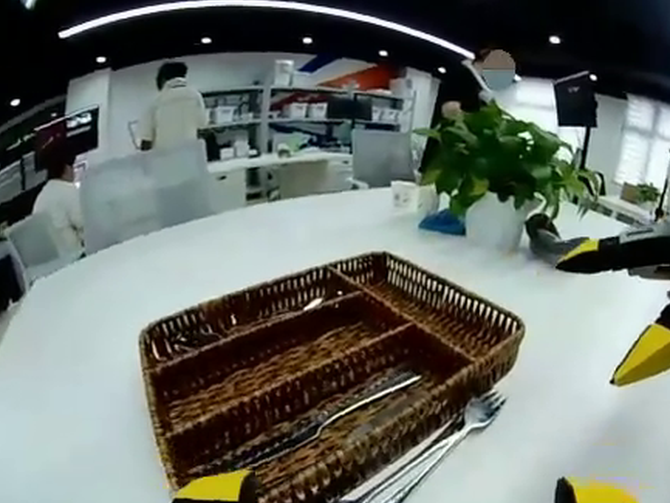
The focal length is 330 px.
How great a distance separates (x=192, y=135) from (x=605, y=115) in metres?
4.721

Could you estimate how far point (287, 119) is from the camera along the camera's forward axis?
427.8cm

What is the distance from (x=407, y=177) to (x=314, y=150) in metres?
1.612

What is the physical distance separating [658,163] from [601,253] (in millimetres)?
4640

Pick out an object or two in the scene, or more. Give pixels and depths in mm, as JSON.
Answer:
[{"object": "wicker tray", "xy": [485, 325], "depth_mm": 338}]

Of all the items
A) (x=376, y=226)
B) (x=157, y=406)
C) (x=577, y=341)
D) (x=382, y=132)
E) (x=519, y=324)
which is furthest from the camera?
(x=382, y=132)

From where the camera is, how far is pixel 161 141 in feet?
6.035

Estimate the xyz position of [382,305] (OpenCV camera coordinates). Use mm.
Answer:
(51, 58, 344)

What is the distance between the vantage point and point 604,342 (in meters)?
0.320

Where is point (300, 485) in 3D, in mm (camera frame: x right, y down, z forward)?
(-27, 131, 154)

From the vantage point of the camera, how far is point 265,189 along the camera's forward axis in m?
4.259

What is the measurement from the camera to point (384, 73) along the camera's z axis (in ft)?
16.121

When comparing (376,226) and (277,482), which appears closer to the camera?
(277,482)

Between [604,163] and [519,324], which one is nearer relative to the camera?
[519,324]

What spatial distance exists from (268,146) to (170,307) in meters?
4.304

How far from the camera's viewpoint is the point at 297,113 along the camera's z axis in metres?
4.323

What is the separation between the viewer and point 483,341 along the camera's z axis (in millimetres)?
335

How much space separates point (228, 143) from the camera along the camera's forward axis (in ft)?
14.099
